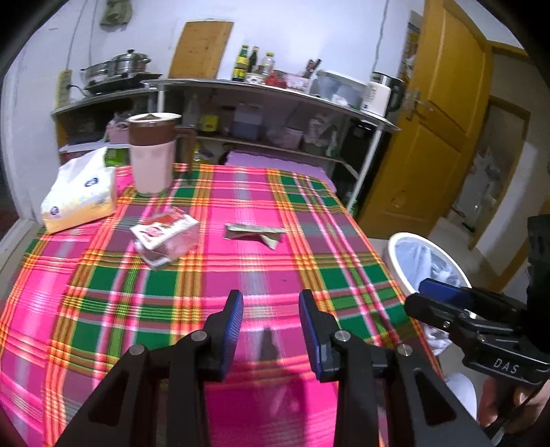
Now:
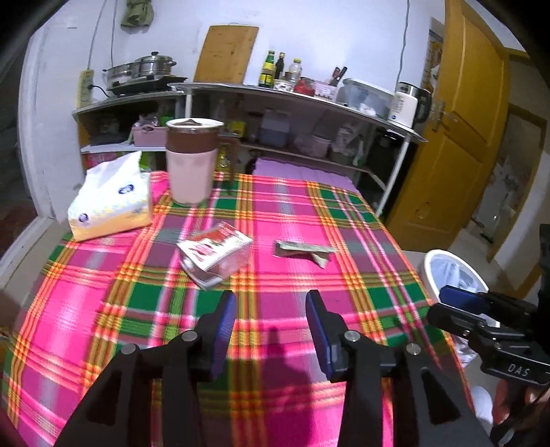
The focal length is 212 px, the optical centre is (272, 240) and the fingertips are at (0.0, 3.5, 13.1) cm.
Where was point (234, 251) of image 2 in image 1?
[180, 232]
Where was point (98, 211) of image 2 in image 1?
[67, 204]
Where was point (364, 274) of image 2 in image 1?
[317, 255]
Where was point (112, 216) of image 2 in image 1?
[79, 208]
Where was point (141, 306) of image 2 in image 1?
[99, 286]
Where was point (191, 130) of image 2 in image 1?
[150, 123]
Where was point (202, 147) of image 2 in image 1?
[160, 139]
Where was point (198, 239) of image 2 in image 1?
[149, 223]
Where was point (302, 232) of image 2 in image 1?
[256, 216]
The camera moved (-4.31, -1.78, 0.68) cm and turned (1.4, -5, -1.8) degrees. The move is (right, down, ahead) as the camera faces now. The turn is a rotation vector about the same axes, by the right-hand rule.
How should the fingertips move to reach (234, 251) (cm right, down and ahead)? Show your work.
In image 1: (180, 232)
Lens distortion: too large to triangulate
Depth ≈ 22.5 cm
Right of the camera = (x - centre x) × depth / focal length = (234 - 272) × 22.5 / 212 = -4.0 cm
Down from the camera = (y - centre y) × depth / focal length = (251 - 240) × 22.5 / 212 = 1.2 cm
From the fingertips = (right, down, depth) - fingertips = (-4.0, 1.2, 22.5) - (0.0, 3.5, 13.1) = (-4.0, -2.3, 9.4) cm
Between the fingers? no
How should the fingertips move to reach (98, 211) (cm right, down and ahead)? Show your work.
In image 1: (67, 204)
Lens distortion: too large to triangulate
Depth ≈ 21.3 cm
Right of the camera ≈ -23.6 cm
Down from the camera ≈ -3.9 cm
From the fingertips = (right, down, depth) - fingertips = (-23.6, -3.9, 21.3) - (0.0, 3.5, 13.1) = (-23.6, -7.4, 8.2) cm
Between the fingers? no
